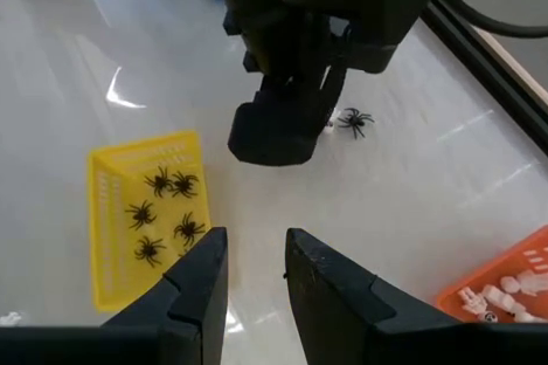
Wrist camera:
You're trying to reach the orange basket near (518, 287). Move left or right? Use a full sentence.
To grasp the orange basket near (518, 287), the jaws have to slide right.
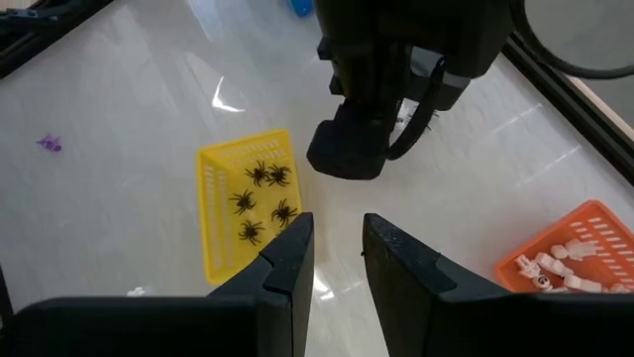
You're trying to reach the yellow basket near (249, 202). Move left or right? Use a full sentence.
To grasp the yellow basket near (249, 202), the jaws have to slide left.
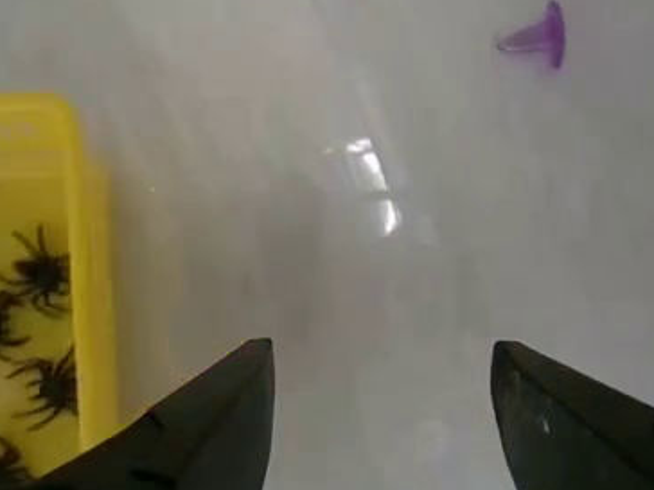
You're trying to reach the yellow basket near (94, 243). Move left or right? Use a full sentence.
To grasp the yellow basket near (94, 243), the jaws have to slide left.
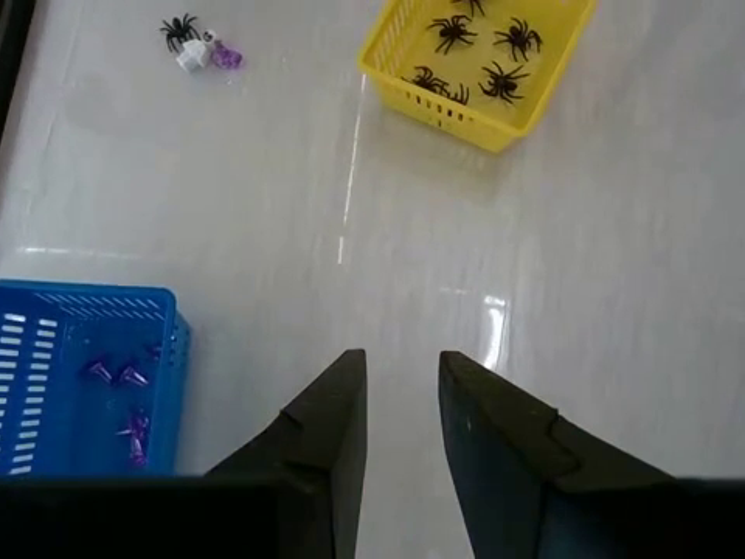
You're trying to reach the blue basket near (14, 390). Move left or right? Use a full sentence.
To grasp the blue basket near (14, 390), the jaws have to slide left.
